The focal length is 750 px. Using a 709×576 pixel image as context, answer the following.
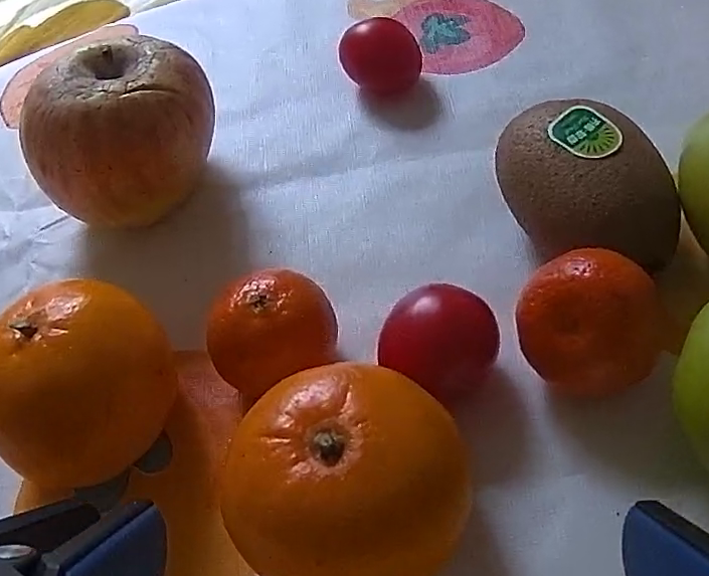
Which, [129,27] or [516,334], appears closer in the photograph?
[516,334]

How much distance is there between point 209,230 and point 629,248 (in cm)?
14.4

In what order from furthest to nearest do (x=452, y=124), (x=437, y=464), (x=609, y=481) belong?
(x=452, y=124) → (x=609, y=481) → (x=437, y=464)

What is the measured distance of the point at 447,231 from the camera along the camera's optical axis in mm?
243

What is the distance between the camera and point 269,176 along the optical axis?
275mm

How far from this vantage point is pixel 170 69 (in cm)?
24.3

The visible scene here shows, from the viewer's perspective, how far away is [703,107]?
0.842ft

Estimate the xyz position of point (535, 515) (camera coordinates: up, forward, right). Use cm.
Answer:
(-5.7, 18.0, 4.6)

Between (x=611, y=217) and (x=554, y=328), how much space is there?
0.038m

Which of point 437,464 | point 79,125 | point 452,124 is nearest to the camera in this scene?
point 437,464

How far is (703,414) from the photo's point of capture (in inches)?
6.15

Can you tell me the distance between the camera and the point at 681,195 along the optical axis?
20.3 cm

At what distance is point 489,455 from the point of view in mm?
193

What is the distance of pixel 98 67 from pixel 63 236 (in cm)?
7.0

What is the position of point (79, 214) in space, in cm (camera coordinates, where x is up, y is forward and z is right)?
(2.7, 25.3, -9.7)

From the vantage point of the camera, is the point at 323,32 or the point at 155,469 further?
the point at 323,32

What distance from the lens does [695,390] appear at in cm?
15.9

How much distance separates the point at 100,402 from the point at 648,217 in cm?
15.6

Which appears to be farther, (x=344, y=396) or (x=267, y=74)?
(x=267, y=74)

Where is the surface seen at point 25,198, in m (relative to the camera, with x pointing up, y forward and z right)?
(0.040, 0.301, -0.142)

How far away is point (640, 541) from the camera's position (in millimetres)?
119

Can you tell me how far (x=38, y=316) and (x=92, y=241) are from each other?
8.7cm

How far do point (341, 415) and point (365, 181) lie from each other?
121 mm
